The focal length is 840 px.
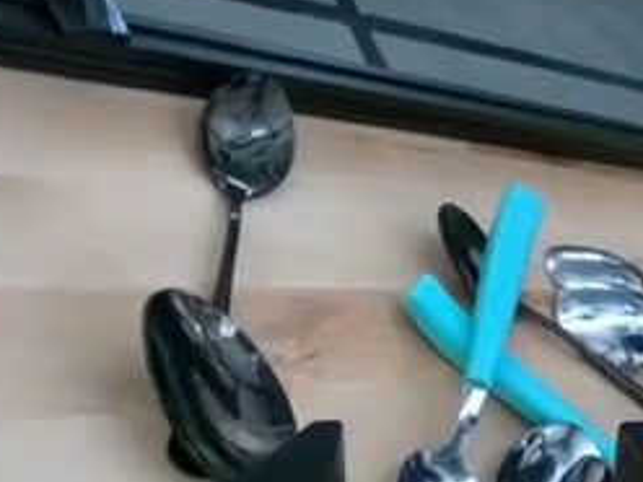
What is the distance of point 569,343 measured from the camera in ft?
1.20

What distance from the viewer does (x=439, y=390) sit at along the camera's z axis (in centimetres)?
31.0

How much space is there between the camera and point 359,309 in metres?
0.32

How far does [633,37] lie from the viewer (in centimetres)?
329.5

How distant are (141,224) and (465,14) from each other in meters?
2.48

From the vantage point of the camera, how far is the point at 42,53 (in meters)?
0.31

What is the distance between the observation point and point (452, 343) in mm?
318

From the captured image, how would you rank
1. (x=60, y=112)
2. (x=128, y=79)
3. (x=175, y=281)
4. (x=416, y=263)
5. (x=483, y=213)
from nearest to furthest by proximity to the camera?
(x=175, y=281), (x=60, y=112), (x=128, y=79), (x=416, y=263), (x=483, y=213)

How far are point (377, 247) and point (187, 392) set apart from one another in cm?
13.5

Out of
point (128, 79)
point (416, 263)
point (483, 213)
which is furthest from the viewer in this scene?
point (483, 213)

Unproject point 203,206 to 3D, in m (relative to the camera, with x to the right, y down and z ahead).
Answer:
(-0.042, -0.012, 0.312)

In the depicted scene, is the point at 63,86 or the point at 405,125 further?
the point at 405,125

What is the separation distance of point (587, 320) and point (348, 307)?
131mm

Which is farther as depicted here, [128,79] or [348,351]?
[128,79]

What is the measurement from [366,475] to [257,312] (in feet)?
0.22

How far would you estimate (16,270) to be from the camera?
257 mm

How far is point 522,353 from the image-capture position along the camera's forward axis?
0.35 meters

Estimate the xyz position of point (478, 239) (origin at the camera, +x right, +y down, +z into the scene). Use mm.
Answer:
(67, 0, 352)

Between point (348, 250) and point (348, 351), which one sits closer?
point (348, 351)

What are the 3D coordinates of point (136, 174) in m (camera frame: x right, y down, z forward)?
(-0.064, -0.022, 0.306)

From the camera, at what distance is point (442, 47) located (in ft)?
7.90

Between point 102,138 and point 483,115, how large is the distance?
0.20 meters

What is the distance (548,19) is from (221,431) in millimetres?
2965
